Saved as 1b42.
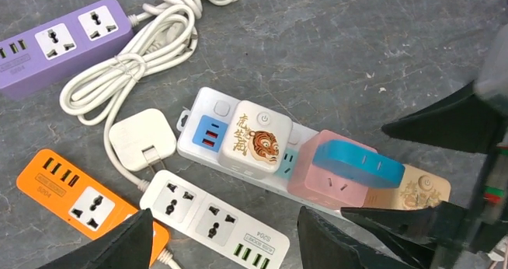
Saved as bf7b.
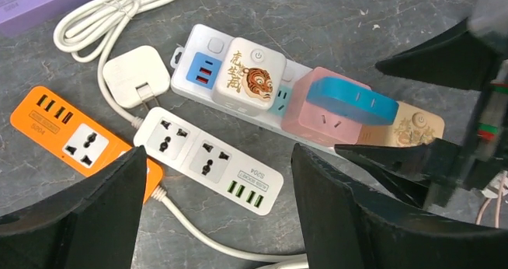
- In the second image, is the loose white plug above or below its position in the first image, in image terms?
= above
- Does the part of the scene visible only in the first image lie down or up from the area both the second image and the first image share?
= up
